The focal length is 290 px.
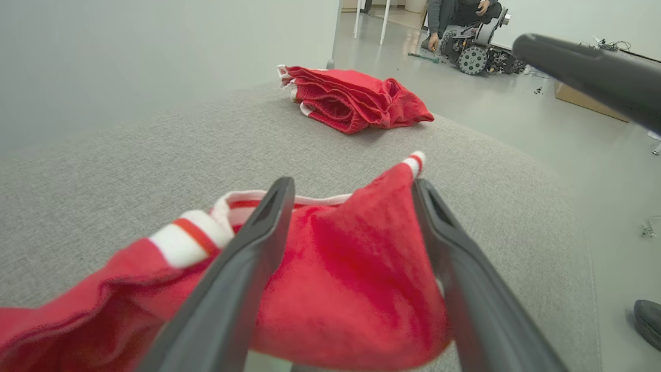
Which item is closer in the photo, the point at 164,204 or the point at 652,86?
the point at 652,86

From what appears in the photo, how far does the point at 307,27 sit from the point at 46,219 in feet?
2.750

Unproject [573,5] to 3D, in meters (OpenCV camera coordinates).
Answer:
(2.095, -1.553, 2.269)

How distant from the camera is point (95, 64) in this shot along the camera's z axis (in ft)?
1.621

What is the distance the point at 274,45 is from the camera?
78.5cm

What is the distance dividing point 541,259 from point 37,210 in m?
0.370

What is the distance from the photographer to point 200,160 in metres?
0.260

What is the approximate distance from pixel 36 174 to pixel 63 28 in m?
0.369

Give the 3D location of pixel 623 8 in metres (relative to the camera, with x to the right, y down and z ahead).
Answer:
(2.421, -1.465, 2.116)

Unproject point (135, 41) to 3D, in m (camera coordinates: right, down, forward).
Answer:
(-0.354, -0.263, 0.523)

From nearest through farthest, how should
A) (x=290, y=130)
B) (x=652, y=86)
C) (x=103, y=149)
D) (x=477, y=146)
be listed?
(x=652, y=86), (x=103, y=149), (x=290, y=130), (x=477, y=146)

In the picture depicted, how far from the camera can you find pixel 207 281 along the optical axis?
0.067m

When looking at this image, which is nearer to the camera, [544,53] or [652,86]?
[652,86]

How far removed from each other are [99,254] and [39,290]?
30 millimetres

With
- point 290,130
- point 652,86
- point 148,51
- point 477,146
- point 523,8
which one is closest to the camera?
point 652,86

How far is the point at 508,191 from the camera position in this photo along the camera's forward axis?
30.1 centimetres

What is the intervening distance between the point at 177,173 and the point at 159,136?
0.239 feet

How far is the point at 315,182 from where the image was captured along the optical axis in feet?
0.846

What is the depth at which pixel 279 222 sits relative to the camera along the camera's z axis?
86 mm

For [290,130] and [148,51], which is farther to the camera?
[148,51]

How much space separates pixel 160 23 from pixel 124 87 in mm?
139

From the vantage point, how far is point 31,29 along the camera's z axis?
1.341ft

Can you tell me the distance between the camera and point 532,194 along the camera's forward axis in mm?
304
